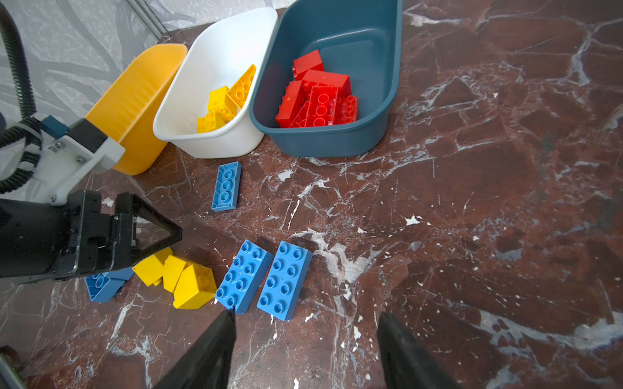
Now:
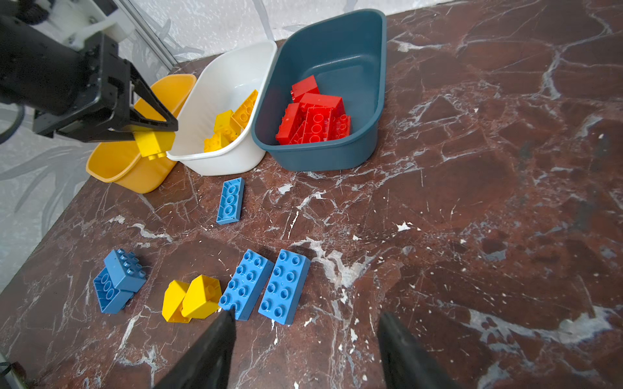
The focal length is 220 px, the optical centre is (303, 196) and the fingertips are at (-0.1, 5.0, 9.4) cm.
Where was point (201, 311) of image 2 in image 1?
[194, 301]
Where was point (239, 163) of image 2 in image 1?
[236, 146]
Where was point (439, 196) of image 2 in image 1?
[452, 188]
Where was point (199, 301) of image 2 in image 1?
[192, 291]
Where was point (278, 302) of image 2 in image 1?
[278, 297]
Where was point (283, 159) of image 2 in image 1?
[284, 143]
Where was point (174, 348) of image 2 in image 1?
[168, 340]
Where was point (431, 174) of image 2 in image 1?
[444, 164]
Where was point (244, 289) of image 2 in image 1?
[242, 282]
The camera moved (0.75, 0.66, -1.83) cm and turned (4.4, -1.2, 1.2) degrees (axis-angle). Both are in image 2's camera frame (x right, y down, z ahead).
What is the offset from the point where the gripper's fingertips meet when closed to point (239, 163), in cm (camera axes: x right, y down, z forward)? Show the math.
Same point in image 1: (236, 146)
Lens distortion: small
With the camera's turn undone = (236, 146) rotated by (-4.4, 1.2, -1.2) degrees = (241, 165)
Parallax in x = 241 − 239 = 2 px, too small to triangulate
Depth ≈ 32.3 cm
Right of the camera ≈ -9.3 cm
Down from the camera ≈ -4.5 cm
From the fingertips = (right, down, depth) − fingertips = (-9.3, -4.5, 32.3) − (-0.1, 5.0, 9.4) = (-9.2, -9.5, 22.9) cm
Between the fingers? no
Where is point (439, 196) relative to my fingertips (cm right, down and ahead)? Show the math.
Same point in image 1: (452, 188)
Lens distortion: small
With the camera's turn undone = (452, 188) rotated by (-4.4, 1.2, -1.2) degrees = (459, 202)
Parallax in x = 459 − 439 = 20 px
Pixels from centre = 459 − 303 = 156 px
Depth = (focal length × move right − pixels from centre × move ahead) / parallax = (220 × 0.75 − 156 × (-1.83)) / 20 = (165 − (-285.48)) / 20 = 450.48 / 20 = 22.5 cm
Right of the camera = (x − centre x) × depth / focal length = (439 − 303) × 22.5 / 220 = 13.9 cm
Down from the camera = (y − centre y) × depth / focal length = (196 − 196) × 22.5 / 220 = 0.0 cm
From the fingertips = (right, down, depth) − fingertips = (13.9, 0.0, 22.5) − (-0.1, 5.0, 9.4) = (14.0, -5.0, 13.1) cm
Between the fingers? no
